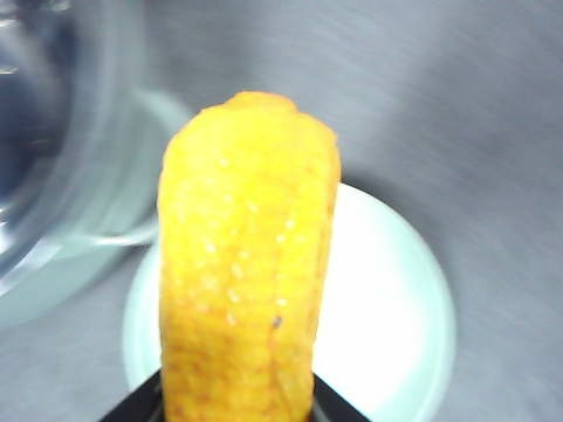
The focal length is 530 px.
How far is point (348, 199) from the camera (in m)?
0.333
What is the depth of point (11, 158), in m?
0.334
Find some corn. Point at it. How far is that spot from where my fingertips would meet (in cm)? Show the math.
Where the fingertips would meet: pixel (233, 380), depth ~ 13.4 cm
Corn: pixel (247, 315), depth ~ 9.2 cm
Forward = object depth - fingertip depth = 9.2 - 13.4 = -4.2 cm
Right of the fingertips ~ 0.2 cm
Down from the fingertips ~ -2.0 cm
Distance = sqrt(forward**2 + right**2 + down**2) = sqrt((-4.2)**2 + 0.2**2 + (-2.0)**2) = 4.7 cm
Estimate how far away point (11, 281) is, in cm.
22.6
